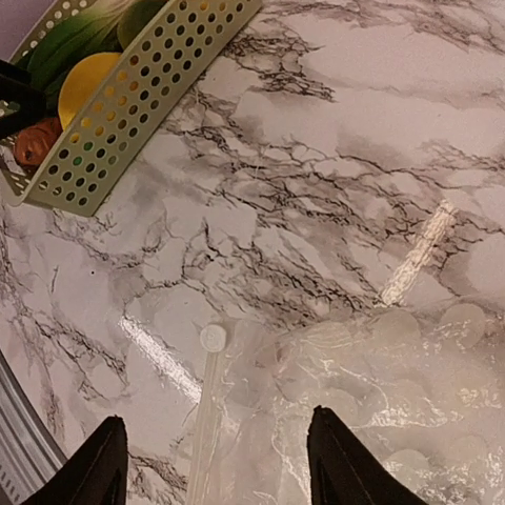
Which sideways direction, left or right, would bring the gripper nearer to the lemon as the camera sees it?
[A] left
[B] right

A

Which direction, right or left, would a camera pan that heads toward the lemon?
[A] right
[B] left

B

